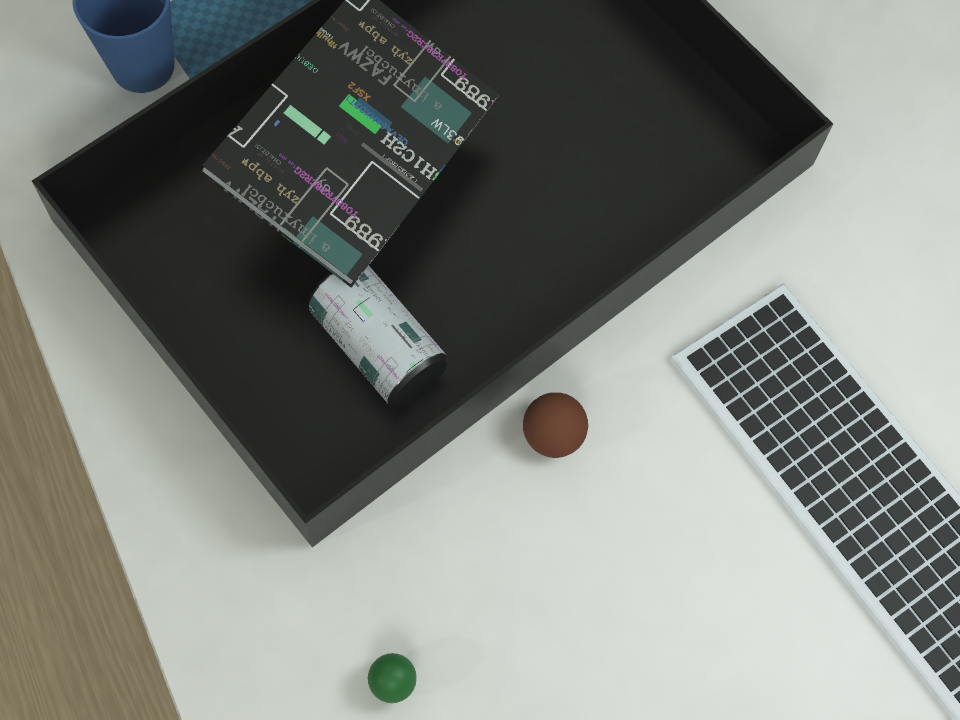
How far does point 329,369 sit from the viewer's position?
130.4 cm

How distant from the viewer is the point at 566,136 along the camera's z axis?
4.598 feet

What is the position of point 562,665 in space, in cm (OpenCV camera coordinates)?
(6.9, 25.4, 121.5)

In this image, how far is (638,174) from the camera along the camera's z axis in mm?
1388

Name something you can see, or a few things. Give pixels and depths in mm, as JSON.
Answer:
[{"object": "book", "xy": [350, 136], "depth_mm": 1284}, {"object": "can", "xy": [378, 336], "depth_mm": 1247}]

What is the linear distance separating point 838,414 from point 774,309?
112 millimetres

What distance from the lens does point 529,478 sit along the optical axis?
1.27 metres

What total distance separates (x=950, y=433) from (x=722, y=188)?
0.31 m

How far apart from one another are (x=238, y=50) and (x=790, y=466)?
0.62 meters

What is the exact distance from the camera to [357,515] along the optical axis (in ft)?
4.12

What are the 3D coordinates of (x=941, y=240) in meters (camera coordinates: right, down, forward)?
(0.435, -0.113, 1.376)

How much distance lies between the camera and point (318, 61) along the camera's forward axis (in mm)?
1293

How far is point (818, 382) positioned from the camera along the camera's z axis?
1299 millimetres

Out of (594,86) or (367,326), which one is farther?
(594,86)

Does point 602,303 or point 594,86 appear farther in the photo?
point 594,86

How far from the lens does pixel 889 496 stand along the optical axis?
1.26 meters

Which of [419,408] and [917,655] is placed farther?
[419,408]

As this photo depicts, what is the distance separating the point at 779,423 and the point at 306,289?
44.1 centimetres
